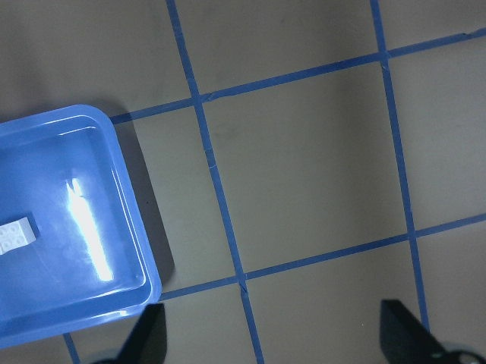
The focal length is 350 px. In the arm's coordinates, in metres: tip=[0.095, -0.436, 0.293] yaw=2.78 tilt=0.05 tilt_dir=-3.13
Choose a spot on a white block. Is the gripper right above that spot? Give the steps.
White block: at (16, 233)
Going straight down, the gripper lands at: (243, 205)
Gap right in the image ≈ -0.278 m
Gap up in the image ≈ -0.022 m
Image right, in the arm's axes = (cos(yaw), sin(yaw)) = (cos(2.78), sin(2.78)) = (-0.935, 0.354)
Image up, in the arm's axes = (-sin(yaw), cos(yaw)) = (-0.354, -0.935)
Move = gap right * image right + gap up * image up = -0.278 * (-0.935, 0.354) + (-0.022) * (-0.354, -0.935) = (0.268, -0.078) m
Goal = tip + move = (0.095, -0.436) + (0.268, -0.078) = (0.363, -0.514) m
Length of the move = sqrt(0.268^2 + (-0.078)^2) = 0.279 m
Lined up (within 0.02 m)? 0.279 >= 0.02, so no
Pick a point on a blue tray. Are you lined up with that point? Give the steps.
Blue tray: at (86, 273)
Going straight down, the gripper lands at: (243, 205)
Gap right in the image ≈ -0.207 m
Gap up in the image ≈ -0.084 m
Image right, in the arm's axes = (cos(yaw), sin(yaw)) = (cos(2.78), sin(2.78)) = (-0.935, 0.354)
Image up, in the arm's axes = (-sin(yaw), cos(yaw)) = (-0.354, -0.935)
Move = gap right * image right + gap up * image up = -0.207 * (-0.935, 0.354) + (-0.084) * (-0.354, -0.935) = (0.223, 0.005) m
Goal = tip + move = (0.095, -0.436) + (0.223, 0.005) = (0.318, -0.431) m
Length of the move = sqrt(0.223^2 + 0.005^2) = 0.223 m
Lined up (within 0.02 m)? 0.223 >= 0.02, so no
